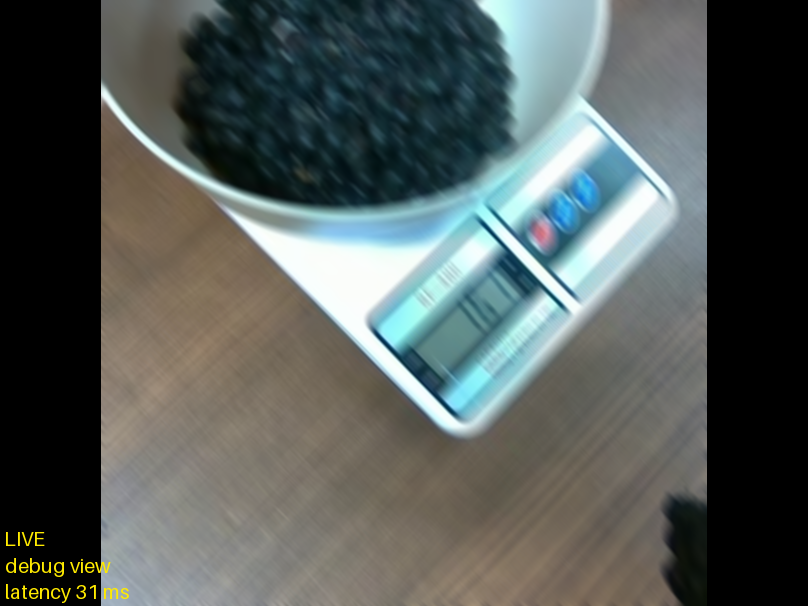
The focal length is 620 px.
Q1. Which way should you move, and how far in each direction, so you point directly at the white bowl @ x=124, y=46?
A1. Left 8.9 centimetres, then up 6.3 centimetres

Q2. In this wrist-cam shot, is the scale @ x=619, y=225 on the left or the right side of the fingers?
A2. Right

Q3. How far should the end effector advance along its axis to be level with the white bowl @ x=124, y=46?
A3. 14.8 centimetres

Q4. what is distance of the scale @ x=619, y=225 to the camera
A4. 27.1 centimetres

